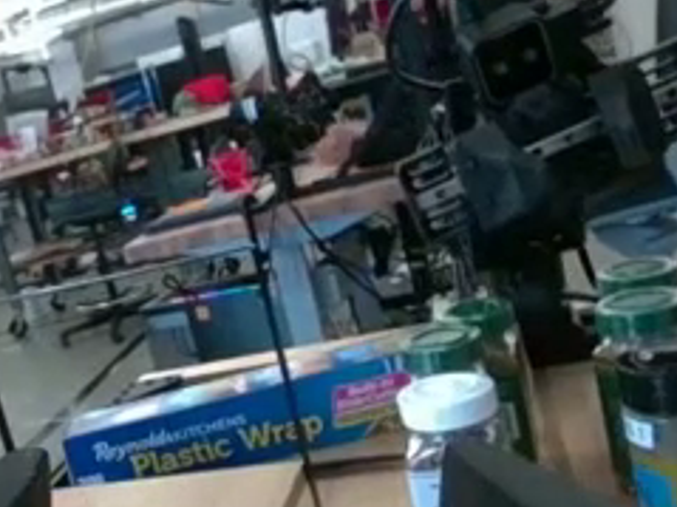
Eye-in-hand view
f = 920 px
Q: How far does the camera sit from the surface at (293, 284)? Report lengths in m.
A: 2.498m
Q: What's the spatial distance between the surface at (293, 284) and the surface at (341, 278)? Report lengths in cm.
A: 22.9cm
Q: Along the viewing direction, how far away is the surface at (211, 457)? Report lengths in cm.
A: 66.7cm
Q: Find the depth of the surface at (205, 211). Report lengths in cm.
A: 239.1cm
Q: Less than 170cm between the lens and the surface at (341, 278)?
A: no
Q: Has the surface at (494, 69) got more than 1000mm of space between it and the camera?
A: no
